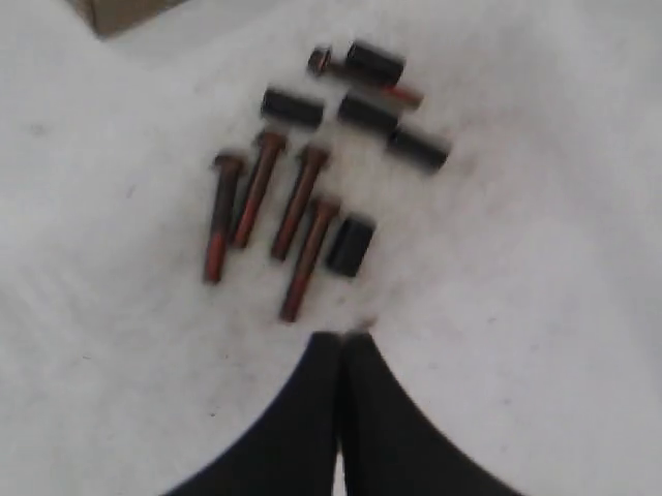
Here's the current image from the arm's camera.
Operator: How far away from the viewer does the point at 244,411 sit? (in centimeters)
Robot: 25.1 cm
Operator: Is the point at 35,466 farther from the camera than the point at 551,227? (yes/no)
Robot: no
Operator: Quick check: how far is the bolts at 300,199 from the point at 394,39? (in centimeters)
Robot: 11.6 cm
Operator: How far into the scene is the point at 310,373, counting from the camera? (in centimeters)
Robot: 9.4 cm
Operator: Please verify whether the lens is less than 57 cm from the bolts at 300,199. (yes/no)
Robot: yes
